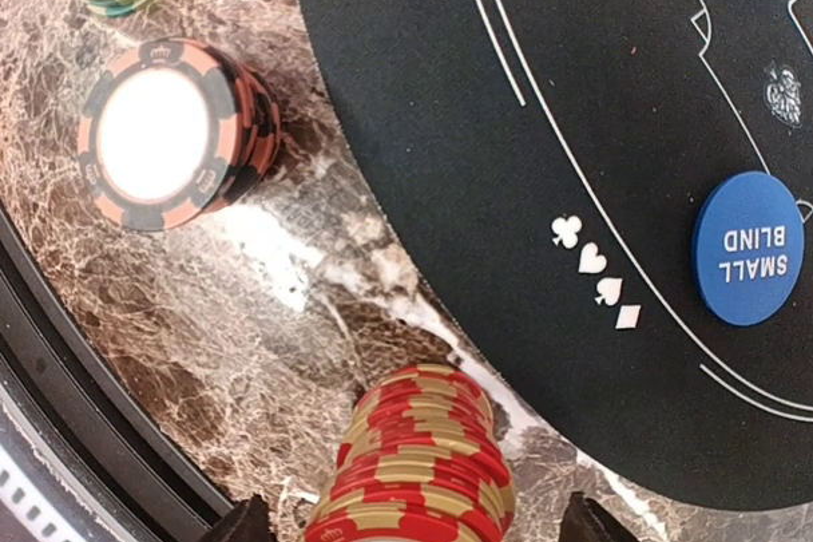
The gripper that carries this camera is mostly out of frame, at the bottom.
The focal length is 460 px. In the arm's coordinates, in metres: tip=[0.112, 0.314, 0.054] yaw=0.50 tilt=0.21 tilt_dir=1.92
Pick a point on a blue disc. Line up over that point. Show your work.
Blue disc: at (746, 248)
Where the gripper would land: (417, 526)
Gap right in the picture ≈ 0.102 m
Gap up in the picture ≈ 0.058 m
Picture right, in the arm's axes = (cos(yaw), sin(yaw)) = (cos(0.50), sin(0.50)) = (0.878, 0.479)
Picture up, in the arm's axes = (-sin(yaw), cos(yaw)) = (-0.479, 0.878)
Move = gap right × picture right + gap up × picture up = 0.102 × (0.878, 0.479) + 0.058 × (-0.479, 0.878) = (0.062, 0.100) m
Target = tip + move = (0.112, 0.314) + (0.062, 0.100) = (0.174, 0.414) m
Length of the move = √(0.062² + 0.100²) = 0.118 m
Already lined up (within 0.02 m)? 0.118 ≥ 0.02, so no
